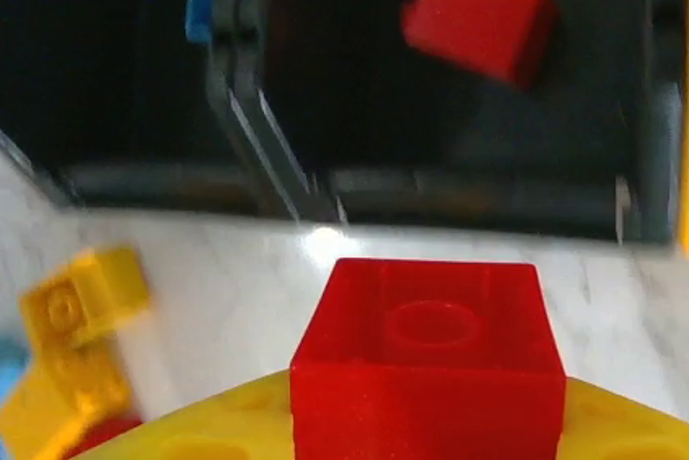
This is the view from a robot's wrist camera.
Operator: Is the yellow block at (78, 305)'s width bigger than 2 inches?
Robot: No.
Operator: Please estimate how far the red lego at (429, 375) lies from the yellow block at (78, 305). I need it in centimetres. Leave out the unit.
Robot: 26.2
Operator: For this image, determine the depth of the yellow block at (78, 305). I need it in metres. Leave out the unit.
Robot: 0.275
